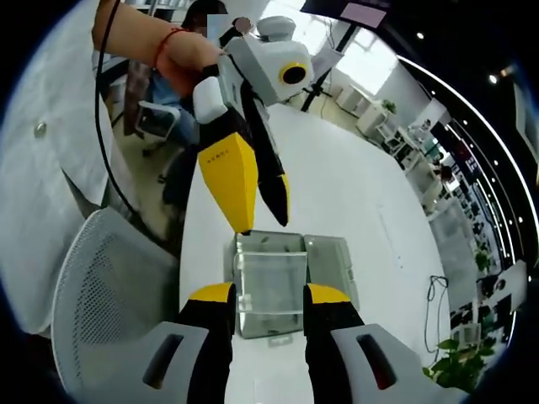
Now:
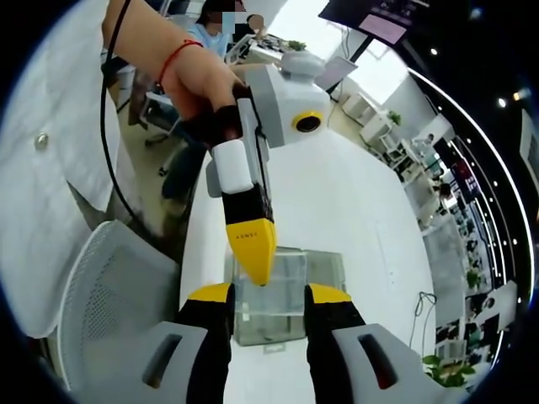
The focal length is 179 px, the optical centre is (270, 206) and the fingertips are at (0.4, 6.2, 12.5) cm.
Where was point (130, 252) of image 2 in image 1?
[124, 240]
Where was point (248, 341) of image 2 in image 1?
[251, 333]
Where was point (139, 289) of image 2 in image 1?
[134, 281]
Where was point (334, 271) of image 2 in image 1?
[339, 257]
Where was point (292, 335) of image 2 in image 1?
[298, 325]
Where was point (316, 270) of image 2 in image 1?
[319, 257]
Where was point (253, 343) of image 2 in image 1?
[257, 336]
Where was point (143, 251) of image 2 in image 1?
[138, 240]
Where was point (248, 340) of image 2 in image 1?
[251, 332]
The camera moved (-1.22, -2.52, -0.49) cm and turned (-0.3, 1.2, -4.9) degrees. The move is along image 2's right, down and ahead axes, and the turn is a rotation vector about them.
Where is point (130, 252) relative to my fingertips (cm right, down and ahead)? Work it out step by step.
In image 1: (124, 240)
Lens distortion: too large to triangulate
Depth ≈ 13.5 cm
Right of the camera ≈ -14.0 cm
Down from the camera ≈ 4.7 cm
Offset = (right, down, depth) - fingertips = (-14.0, 4.7, 13.5) - (0.4, 6.2, 12.5) = (-14.4, -1.5, 1.0) cm
Between the fingers? no
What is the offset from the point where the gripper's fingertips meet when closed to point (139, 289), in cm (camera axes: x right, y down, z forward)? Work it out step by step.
In image 1: (134, 281)
Lens distortion: too large to triangulate
Depth ≈ 14.7 cm
Right of the camera ≈ -14.9 cm
Down from the camera ≈ 9.5 cm
Offset = (right, down, depth) - fingertips = (-14.9, 9.5, 14.7) - (0.4, 6.2, 12.5) = (-15.3, 3.3, 2.2) cm
Between the fingers? no
